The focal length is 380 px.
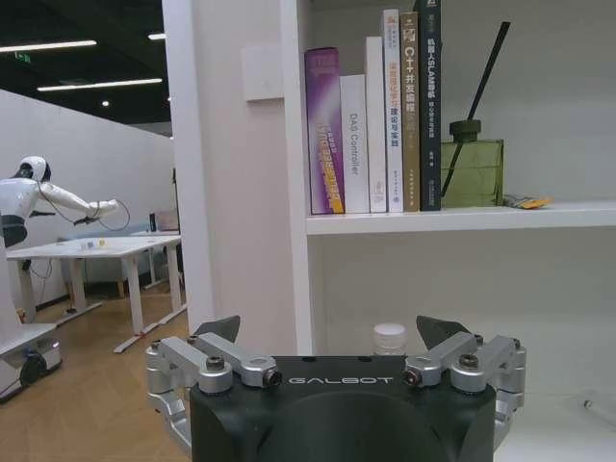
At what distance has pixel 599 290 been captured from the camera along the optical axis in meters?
0.630

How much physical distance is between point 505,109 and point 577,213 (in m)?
0.282

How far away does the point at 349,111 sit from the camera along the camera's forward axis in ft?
1.515

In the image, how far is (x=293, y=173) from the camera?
0.420 m

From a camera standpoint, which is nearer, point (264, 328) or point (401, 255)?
point (401, 255)

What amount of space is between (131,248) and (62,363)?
2.878 ft

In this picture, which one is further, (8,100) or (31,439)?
(8,100)

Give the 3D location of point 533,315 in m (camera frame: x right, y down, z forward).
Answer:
(0.387, 0.136, 0.647)

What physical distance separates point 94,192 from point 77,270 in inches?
47.40

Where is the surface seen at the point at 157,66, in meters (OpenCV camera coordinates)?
(-2.143, -2.399, 5.301)

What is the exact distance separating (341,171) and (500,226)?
0.193 meters

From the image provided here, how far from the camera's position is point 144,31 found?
5002 millimetres

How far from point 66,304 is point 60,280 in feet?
0.918

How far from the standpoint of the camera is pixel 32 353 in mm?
2247

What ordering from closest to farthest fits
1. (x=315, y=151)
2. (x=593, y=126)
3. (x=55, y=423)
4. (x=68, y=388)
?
1. (x=315, y=151)
2. (x=593, y=126)
3. (x=55, y=423)
4. (x=68, y=388)

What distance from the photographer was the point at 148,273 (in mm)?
4373

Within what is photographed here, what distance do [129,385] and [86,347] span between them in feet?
2.578

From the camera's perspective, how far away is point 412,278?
65.9cm

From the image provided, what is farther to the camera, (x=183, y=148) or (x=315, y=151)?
(x=183, y=148)

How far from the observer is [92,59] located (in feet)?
17.404

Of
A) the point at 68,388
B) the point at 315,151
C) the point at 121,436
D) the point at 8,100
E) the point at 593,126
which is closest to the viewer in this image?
the point at 315,151

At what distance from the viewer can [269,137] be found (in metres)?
0.658

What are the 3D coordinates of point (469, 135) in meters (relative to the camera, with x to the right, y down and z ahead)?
(0.216, -0.137, 0.507)
